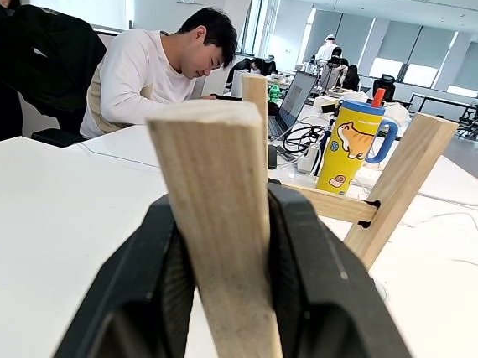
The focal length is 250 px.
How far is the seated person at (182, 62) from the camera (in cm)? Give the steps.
Real size ≈ 54.4 cm
Opposite edges: (90, 90), (237, 46)
Apparent size = √((237 - 90)² + (90 - 46)²) = 153 px
Distance from the camera = focal length × real size / apparent size = 250 × 54.4 / 153 = 88.9 cm
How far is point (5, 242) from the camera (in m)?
0.296
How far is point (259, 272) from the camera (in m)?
0.072
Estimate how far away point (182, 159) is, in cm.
6.0
